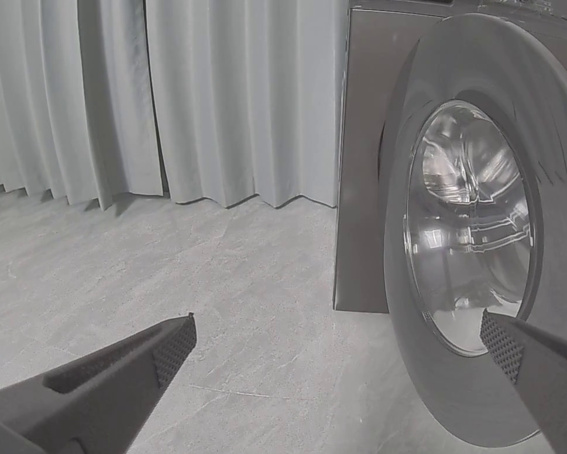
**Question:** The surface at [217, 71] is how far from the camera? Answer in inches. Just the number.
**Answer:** 37.8

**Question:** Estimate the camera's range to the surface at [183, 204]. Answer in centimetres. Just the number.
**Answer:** 130.7

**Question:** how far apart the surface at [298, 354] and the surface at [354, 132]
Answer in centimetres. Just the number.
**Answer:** 52.3

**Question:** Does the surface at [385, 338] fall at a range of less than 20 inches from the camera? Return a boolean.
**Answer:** false

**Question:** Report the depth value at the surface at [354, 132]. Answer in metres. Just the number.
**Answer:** 0.518

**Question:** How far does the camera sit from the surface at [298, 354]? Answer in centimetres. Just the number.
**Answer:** 72.2

